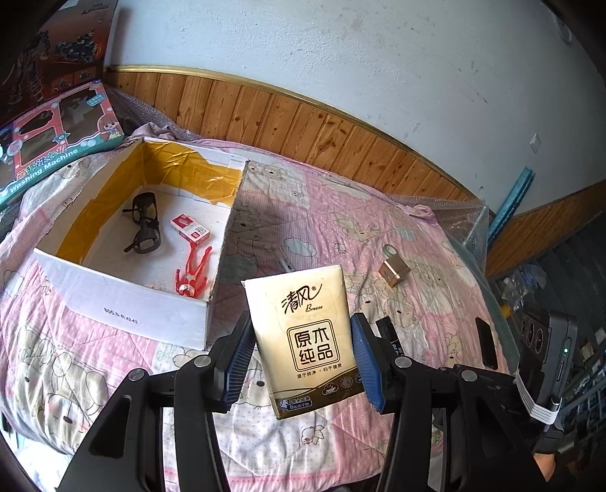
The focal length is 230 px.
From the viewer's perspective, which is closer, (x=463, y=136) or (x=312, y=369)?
(x=312, y=369)

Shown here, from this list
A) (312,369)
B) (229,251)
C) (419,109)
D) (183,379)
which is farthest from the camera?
(419,109)

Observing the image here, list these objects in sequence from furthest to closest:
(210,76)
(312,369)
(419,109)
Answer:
(419,109)
(210,76)
(312,369)

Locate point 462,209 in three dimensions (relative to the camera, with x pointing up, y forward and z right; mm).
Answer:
(219, 888, 749)

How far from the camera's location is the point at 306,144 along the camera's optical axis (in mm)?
690

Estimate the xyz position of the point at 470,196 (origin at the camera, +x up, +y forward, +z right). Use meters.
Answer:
(0.284, 0.858, 0.789)

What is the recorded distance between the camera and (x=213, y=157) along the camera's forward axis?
1.244ft

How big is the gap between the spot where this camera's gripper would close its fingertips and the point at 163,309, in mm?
144

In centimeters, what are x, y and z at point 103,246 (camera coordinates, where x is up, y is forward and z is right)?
(1.6, 27.6, -32.3)

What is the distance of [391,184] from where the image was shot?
32.24 inches

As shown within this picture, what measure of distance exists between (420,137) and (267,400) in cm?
87.9

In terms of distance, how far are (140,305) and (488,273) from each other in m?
1.914

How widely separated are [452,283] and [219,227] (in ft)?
2.301

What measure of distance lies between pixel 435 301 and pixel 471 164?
0.672 m

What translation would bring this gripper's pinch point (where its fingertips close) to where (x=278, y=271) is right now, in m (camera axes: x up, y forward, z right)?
(0.008, 0.273, -0.041)

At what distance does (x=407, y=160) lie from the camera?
74.4 cm

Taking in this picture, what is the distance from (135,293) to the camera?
16.9 cm

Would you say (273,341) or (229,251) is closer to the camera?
(273,341)

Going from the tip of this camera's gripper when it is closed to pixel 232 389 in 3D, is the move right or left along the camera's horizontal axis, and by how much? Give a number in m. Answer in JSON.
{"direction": "left", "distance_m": 0.026}

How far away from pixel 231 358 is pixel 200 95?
741 mm

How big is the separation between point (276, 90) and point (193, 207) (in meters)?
0.433

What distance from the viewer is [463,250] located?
0.908m

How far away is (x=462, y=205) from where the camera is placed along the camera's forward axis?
875 mm

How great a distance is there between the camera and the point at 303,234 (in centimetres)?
50.1

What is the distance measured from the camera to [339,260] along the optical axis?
1.600ft

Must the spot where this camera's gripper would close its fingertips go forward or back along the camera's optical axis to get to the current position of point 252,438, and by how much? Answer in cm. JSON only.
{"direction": "forward", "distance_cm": 7.1}
